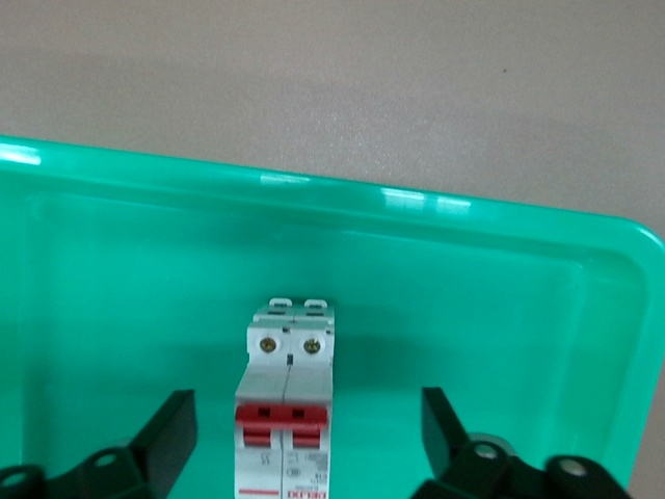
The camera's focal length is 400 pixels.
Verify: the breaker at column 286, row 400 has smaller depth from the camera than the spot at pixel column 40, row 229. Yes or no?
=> yes
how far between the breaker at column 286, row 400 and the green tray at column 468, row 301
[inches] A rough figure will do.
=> 4 inches
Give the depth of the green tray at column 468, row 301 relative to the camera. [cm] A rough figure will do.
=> 20 centimetres
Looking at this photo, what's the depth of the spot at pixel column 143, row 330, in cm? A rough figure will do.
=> 21 centimetres
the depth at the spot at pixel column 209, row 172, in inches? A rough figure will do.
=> 6 inches
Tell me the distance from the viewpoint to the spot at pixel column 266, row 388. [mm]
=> 148 millimetres
